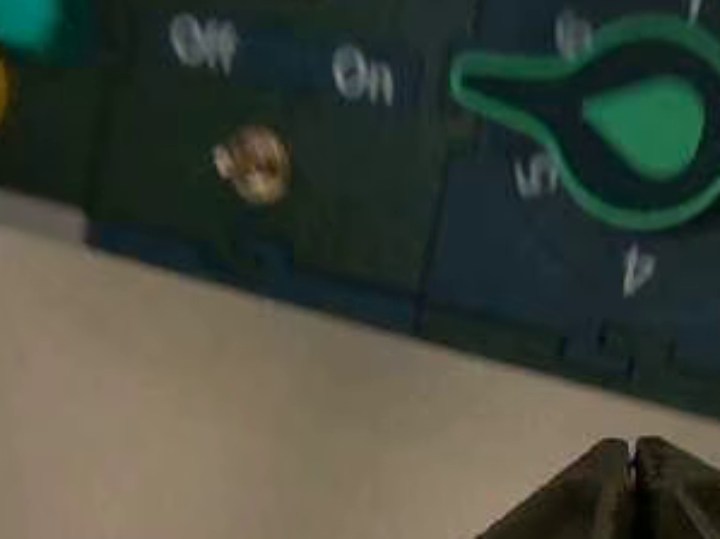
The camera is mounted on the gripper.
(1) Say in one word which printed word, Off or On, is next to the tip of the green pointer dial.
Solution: On
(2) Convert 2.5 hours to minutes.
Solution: 150 minutes
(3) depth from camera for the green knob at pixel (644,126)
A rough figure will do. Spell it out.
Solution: Eight inches.
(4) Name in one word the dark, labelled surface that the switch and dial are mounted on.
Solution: Panel
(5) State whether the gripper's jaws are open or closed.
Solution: Closed
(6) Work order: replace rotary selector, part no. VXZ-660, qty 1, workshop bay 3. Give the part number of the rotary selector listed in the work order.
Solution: VXZ-660
